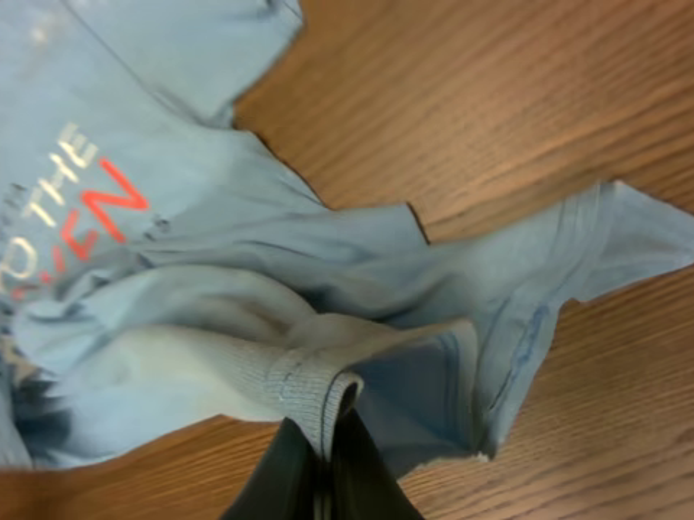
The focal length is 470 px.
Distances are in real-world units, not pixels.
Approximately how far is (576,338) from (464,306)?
6.3 centimetres

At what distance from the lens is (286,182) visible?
1.008 feet

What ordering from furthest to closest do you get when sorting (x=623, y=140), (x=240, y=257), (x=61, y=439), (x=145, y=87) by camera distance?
(x=61, y=439), (x=145, y=87), (x=240, y=257), (x=623, y=140)

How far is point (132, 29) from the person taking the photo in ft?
1.095

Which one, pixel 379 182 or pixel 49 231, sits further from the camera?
pixel 49 231

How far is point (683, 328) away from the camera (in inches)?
9.70

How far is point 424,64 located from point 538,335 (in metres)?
0.167

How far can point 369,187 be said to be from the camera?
0.291 m

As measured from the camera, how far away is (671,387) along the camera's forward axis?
9.87 inches

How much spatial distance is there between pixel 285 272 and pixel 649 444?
0.734ft

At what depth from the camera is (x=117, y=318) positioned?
0.317 meters

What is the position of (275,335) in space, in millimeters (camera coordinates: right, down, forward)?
(-43, 45, 277)

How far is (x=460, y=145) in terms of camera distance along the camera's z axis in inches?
10.68

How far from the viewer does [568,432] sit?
0.882 ft

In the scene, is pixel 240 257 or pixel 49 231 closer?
pixel 240 257

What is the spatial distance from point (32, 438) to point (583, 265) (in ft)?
1.374

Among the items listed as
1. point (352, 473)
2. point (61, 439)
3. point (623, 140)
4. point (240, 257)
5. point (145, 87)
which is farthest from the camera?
point (61, 439)

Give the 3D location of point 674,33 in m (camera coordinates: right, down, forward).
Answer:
(0.159, -0.110, 0.235)

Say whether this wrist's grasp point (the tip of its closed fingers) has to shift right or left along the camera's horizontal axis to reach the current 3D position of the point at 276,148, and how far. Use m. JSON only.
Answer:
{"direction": "left", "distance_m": 0.041}

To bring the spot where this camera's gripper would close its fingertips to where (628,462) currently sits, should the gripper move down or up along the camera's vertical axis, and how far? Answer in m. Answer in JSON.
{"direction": "down", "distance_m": 0.075}

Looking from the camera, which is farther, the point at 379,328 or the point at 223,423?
the point at 223,423

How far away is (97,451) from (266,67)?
32.2cm

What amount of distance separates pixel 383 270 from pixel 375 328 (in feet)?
0.111

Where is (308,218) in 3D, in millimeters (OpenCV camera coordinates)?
(-25, -27, 302)

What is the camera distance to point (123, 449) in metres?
0.360

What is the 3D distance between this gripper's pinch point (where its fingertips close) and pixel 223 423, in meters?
0.278

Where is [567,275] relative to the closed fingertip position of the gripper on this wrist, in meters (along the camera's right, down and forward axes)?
(0.117, -0.027, 0.150)
